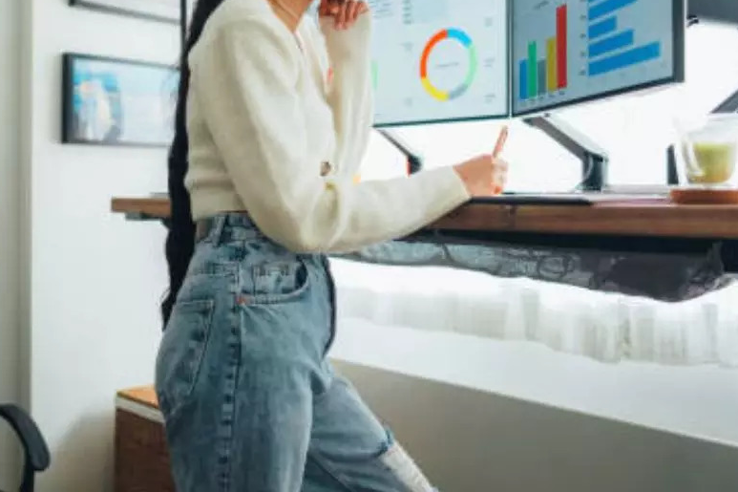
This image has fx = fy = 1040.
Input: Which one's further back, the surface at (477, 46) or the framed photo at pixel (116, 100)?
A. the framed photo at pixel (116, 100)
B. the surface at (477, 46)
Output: A
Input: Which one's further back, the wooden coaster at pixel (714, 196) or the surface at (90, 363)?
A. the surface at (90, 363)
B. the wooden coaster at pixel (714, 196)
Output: A
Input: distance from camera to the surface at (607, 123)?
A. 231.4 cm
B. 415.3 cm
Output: A
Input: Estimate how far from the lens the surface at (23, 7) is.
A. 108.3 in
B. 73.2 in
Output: A
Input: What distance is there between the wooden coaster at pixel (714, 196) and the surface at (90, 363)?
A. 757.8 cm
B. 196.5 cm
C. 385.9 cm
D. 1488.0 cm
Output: B
